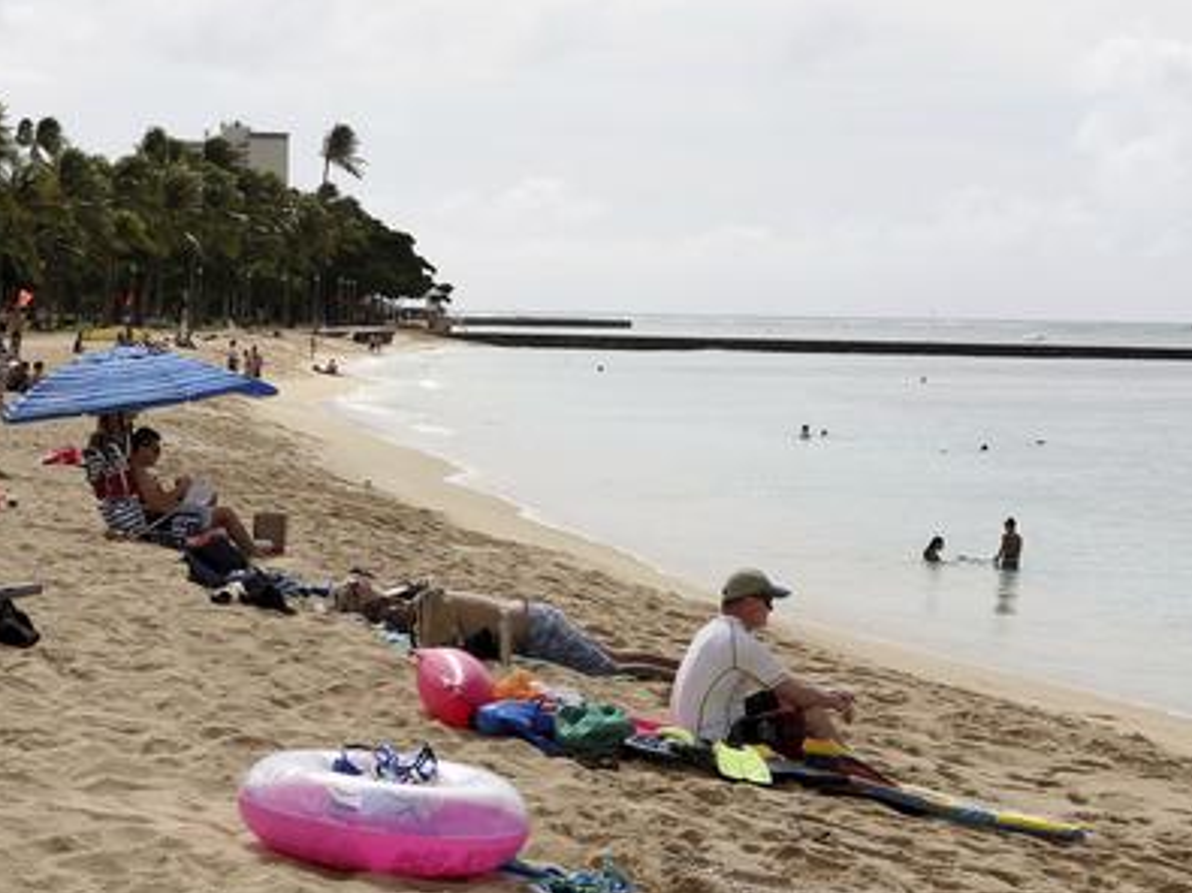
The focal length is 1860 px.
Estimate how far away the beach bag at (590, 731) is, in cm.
793.8
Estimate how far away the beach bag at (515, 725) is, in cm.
818.0
